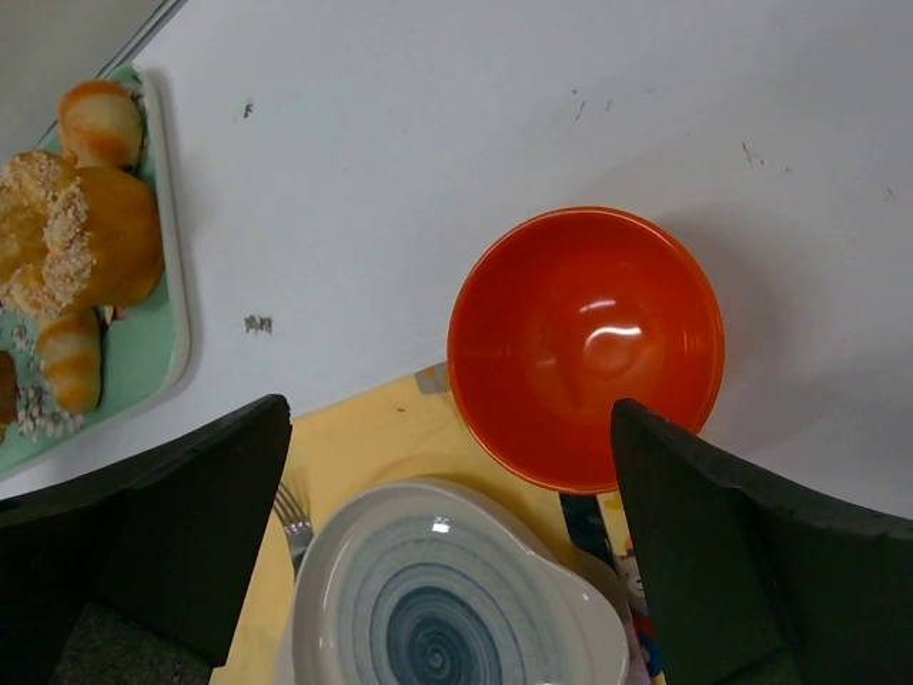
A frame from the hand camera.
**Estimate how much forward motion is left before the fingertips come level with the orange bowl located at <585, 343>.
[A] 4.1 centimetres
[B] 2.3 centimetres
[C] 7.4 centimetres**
C

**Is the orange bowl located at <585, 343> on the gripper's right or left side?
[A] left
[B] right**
B

